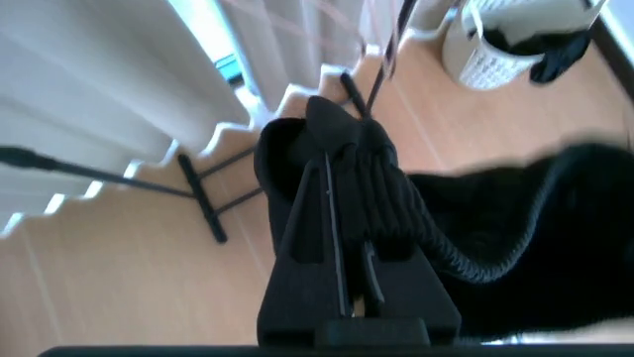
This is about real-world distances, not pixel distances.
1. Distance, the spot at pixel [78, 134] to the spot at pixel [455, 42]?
~128.9 centimeters
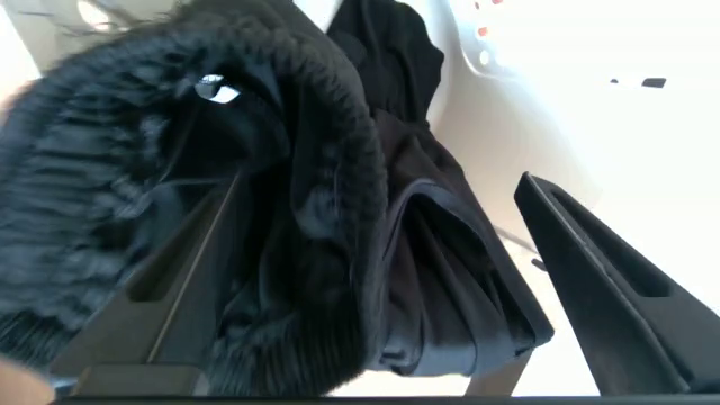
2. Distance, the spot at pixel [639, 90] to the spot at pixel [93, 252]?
~39.7 centimeters
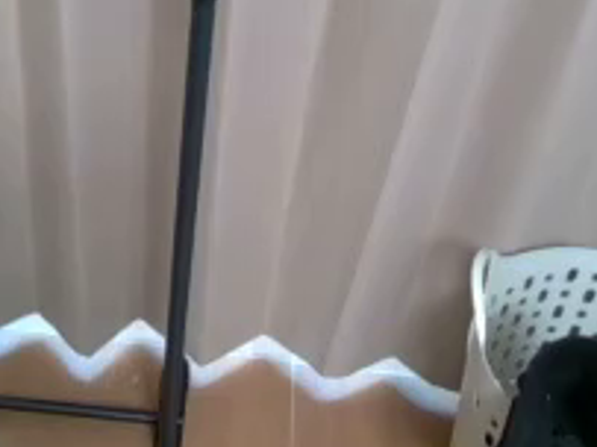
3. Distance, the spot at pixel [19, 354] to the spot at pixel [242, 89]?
~59.6 centimeters
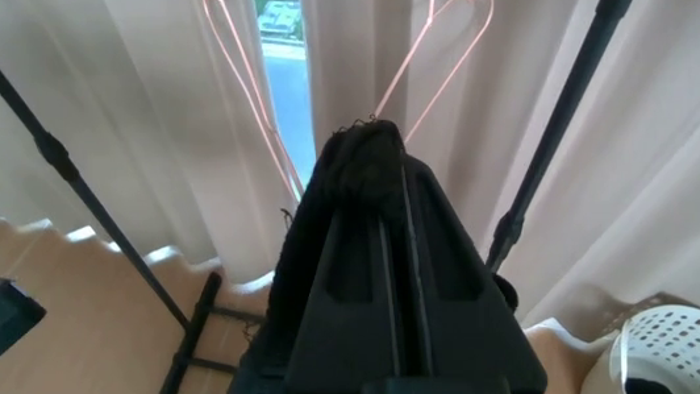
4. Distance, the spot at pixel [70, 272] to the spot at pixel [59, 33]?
~100.6 centimeters
